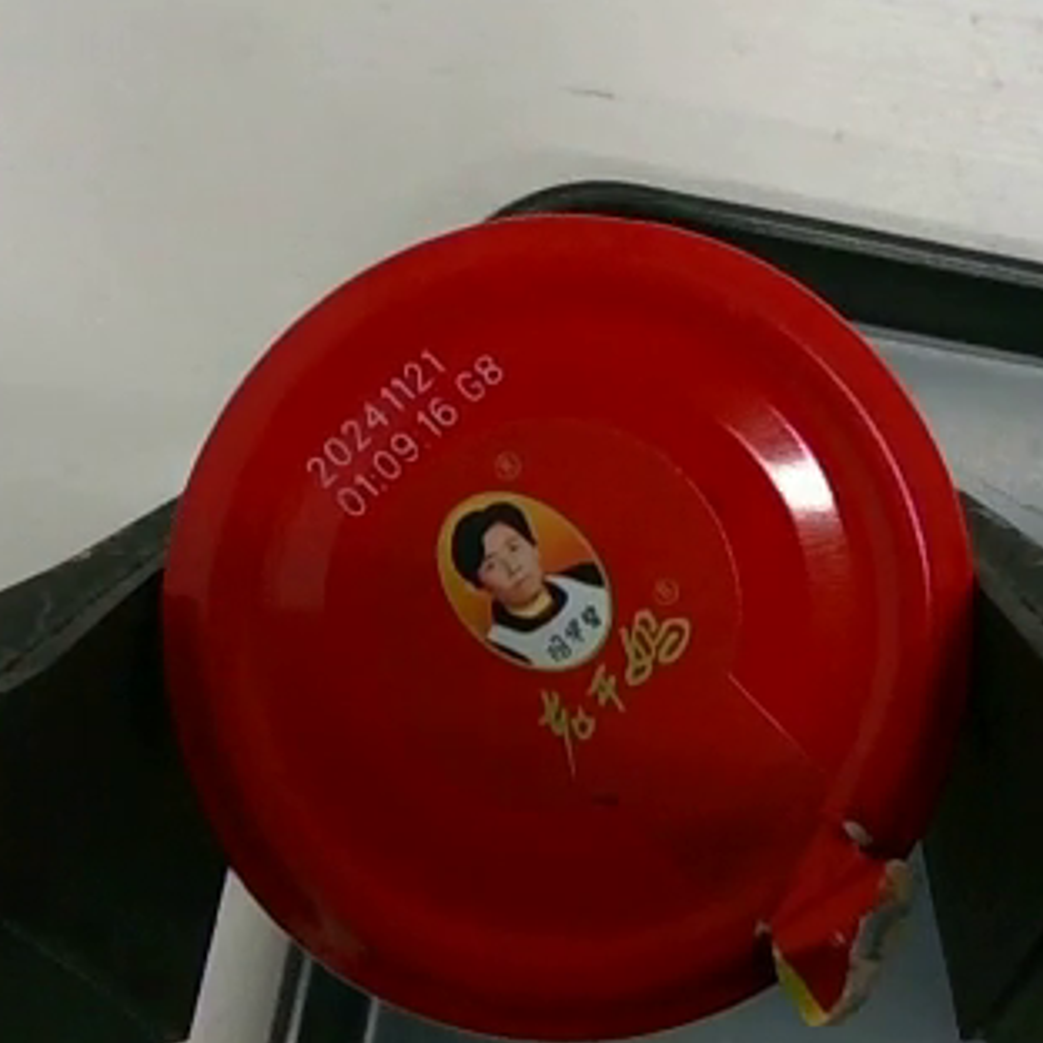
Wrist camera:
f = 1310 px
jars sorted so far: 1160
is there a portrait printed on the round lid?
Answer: yes, there's a small oval portrait near the middle of it.
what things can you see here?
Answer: there's a round red lid with a torn sticker at its edge, dark gripper jaws on both sides, a black-edged object behind it and a pale surface.
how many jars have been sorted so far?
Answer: 1160 jars have been sorted so far.
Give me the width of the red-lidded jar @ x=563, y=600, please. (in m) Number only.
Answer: 0.058
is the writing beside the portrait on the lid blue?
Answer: no, it's gold.
